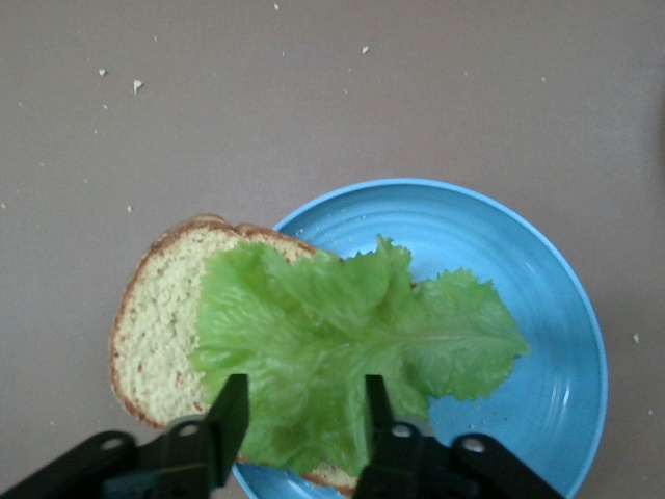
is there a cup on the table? no, no cup in view
Which is the more distant of the surface at (276, 142) and the lettuce at pixel (343, 355)? Return JSON. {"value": "surface at (276, 142)"}
Does the surface at (548, 61) lie beyond 0.11 meters of the camera? Return JSON. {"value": true}
Distance of the bread at pixel (157, 333) from the lens (m)? Return JSON. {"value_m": 0.19}
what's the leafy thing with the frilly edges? It's a piece of lettuce.
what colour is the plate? blue
